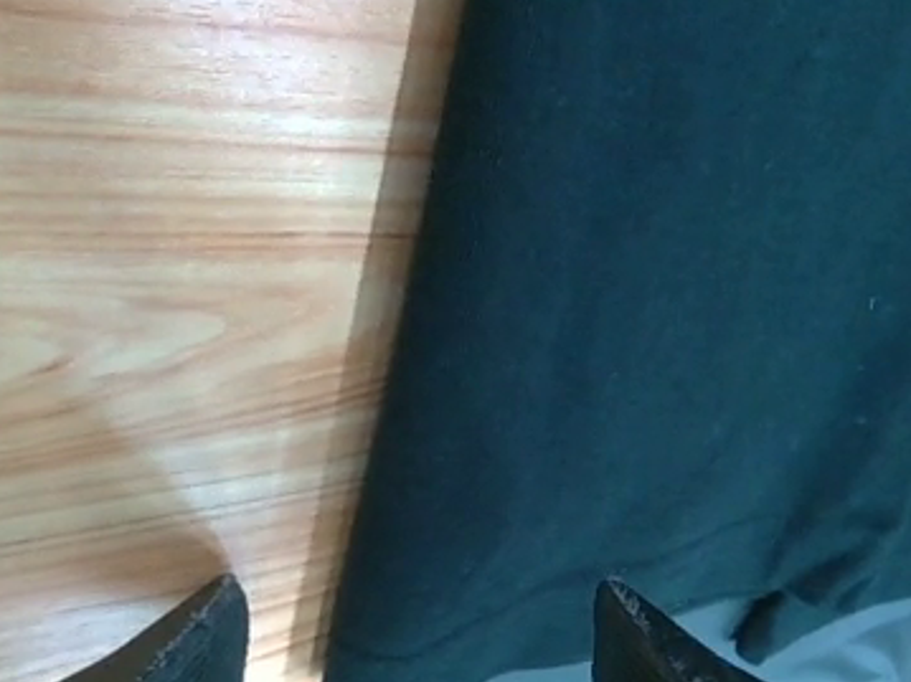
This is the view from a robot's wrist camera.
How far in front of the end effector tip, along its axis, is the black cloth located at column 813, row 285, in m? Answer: Estimated 0.055 meters.
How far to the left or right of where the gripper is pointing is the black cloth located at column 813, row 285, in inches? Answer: Estimate: 2.7 inches right.
